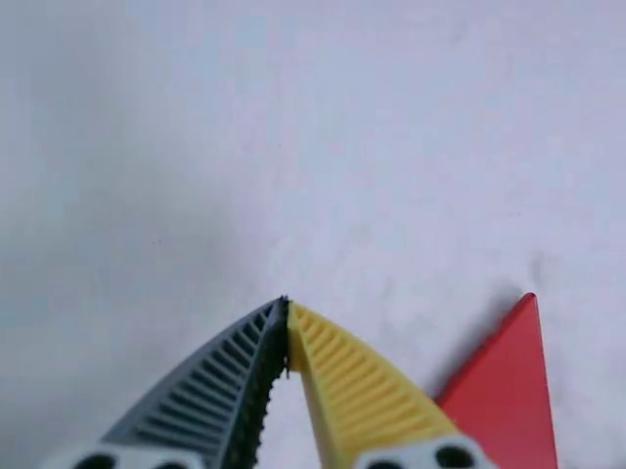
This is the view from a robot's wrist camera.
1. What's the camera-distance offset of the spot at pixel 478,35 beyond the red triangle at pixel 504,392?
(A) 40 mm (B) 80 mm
A
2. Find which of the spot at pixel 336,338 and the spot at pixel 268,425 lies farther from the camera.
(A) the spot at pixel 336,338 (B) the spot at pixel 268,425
B
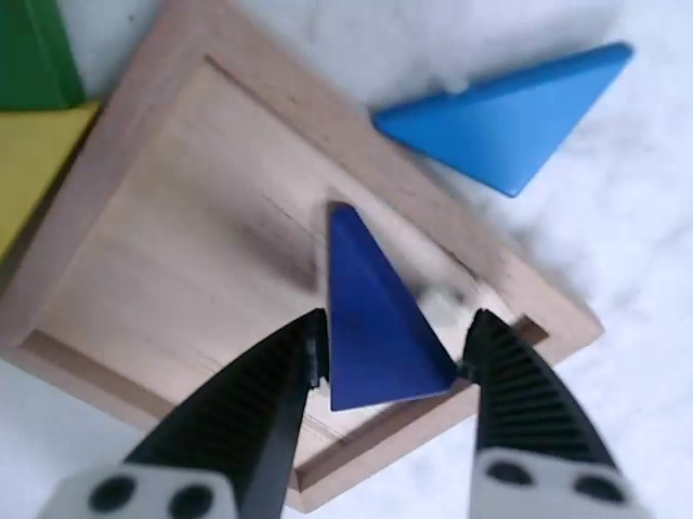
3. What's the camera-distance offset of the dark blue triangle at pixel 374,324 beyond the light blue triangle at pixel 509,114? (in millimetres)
22 mm.
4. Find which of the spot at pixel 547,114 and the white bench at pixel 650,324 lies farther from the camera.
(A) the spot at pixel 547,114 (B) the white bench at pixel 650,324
B
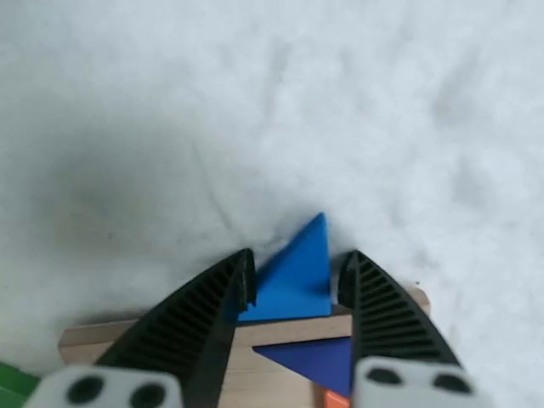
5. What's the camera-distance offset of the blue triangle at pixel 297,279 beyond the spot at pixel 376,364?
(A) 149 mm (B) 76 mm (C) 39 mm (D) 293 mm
C
